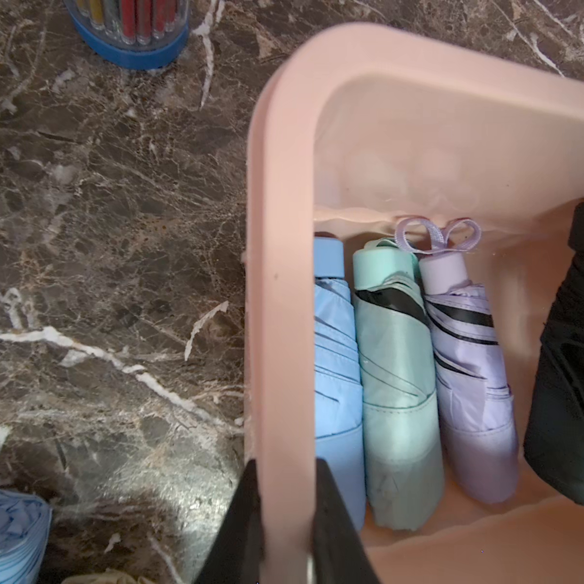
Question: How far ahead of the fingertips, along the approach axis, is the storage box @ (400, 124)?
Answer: 5.2 cm.

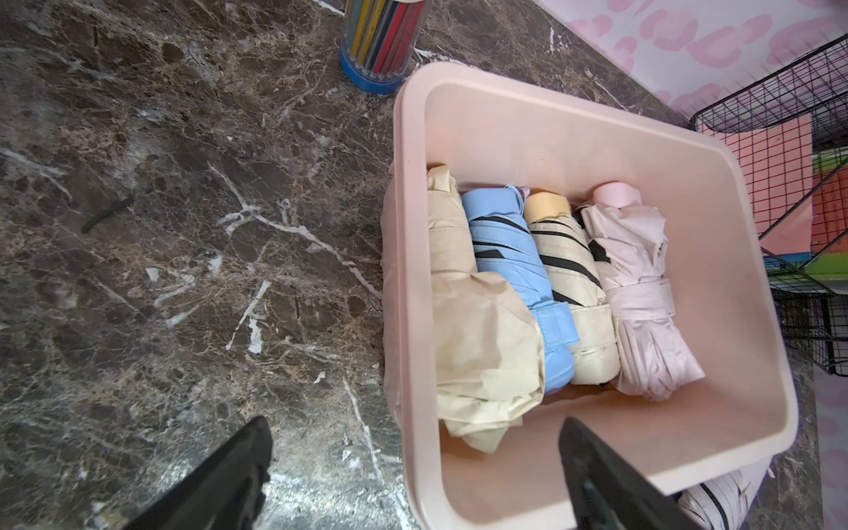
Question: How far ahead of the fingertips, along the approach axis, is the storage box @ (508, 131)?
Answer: 15.1 cm.

